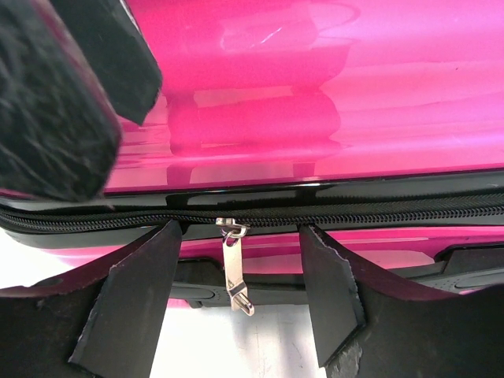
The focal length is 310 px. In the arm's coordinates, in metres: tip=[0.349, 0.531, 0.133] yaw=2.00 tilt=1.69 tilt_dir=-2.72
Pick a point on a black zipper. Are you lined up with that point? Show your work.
Black zipper: pixel (378, 211)
Where the gripper would land, going straight down: (239, 228)
Gap right in the image ≈ 0.060 m
Gap up in the image ≈ -0.009 m (measured in the arm's xy plane; from this camera angle, the point appears above the landing spot)
Image right, in the arm's axes = (cos(yaw), sin(yaw)) = (cos(2.00), sin(2.00)) = (-0.416, 0.909)
Image up, in the arm's axes = (-sin(yaw), cos(yaw)) = (-0.909, -0.416)
Move = gap right × image right + gap up × image up = 0.060 × (-0.416, 0.909) + (-0.009) × (-0.909, -0.416) = (-0.017, 0.058) m
Target = tip + move = (0.349, 0.531) + (-0.017, 0.058) = (0.332, 0.589) m
Distance to move = √((-0.017)² + 0.058²) = 0.060 m
Lined up (within 0.02 m)? 0.060 ≥ 0.02, so no
